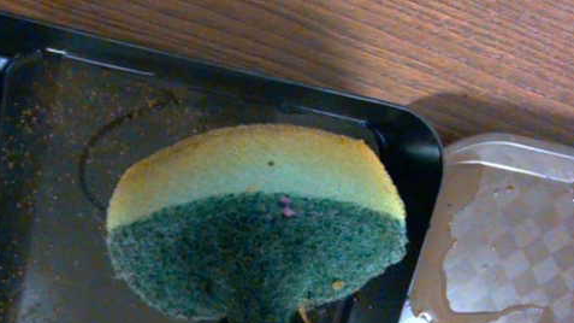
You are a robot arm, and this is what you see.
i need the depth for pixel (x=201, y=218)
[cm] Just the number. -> 6.4
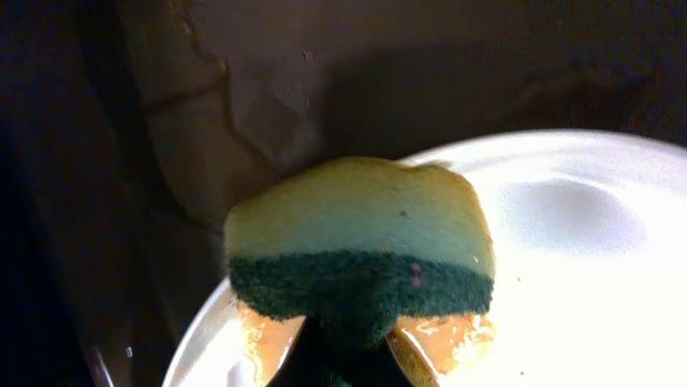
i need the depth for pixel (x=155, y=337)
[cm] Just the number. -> 10.3
